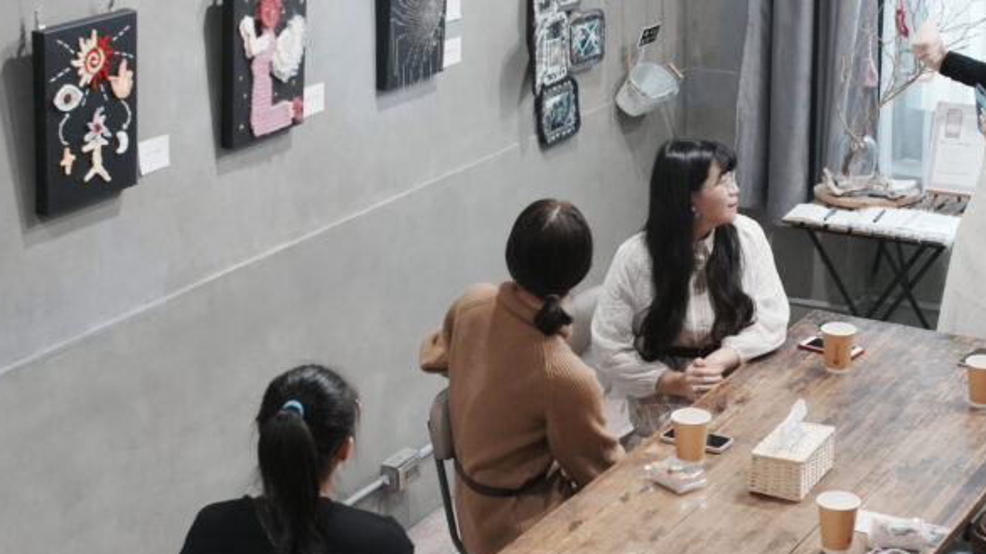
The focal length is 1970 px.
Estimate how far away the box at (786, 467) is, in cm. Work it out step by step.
Opposite edges: (749, 462), (833, 462)
Actual span ≈ 18.4 cm
Span in the image = 833 − 749 = 84 px
Distance = focal length × actual span / span in the image = 1970 × 18.4 / 84 = 431.5 cm
